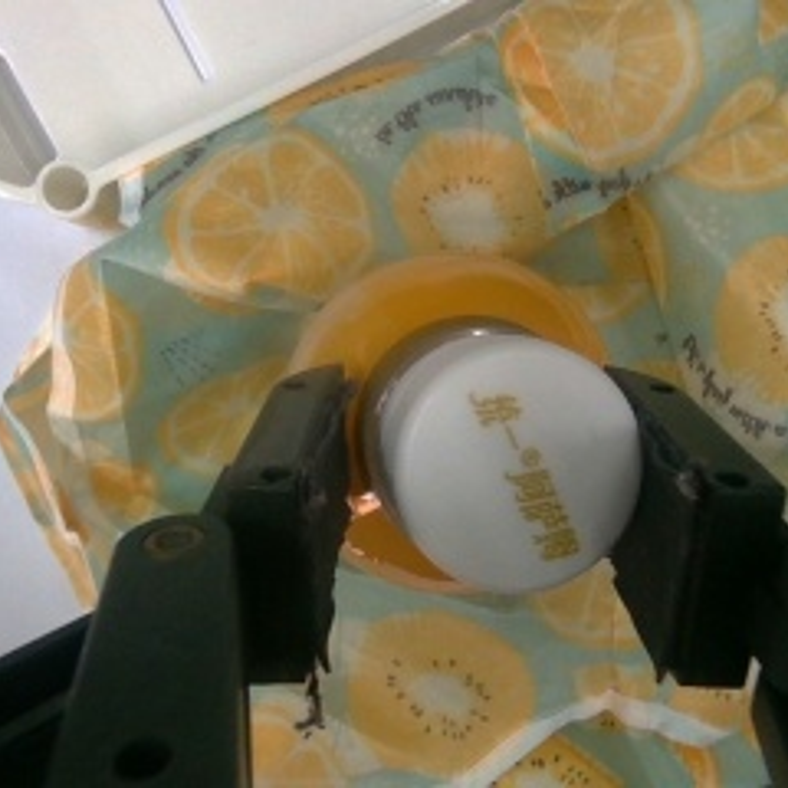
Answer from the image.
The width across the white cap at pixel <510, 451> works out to 1.3 inches.
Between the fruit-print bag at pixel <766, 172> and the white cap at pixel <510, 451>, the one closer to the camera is the white cap.
